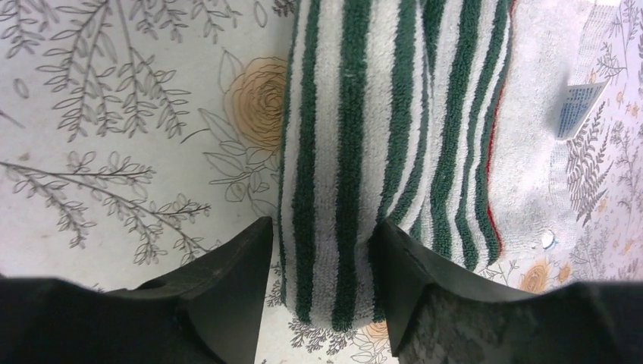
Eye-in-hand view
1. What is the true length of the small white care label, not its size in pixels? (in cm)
3.7 centimeters
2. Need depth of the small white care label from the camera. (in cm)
20.7 centimeters
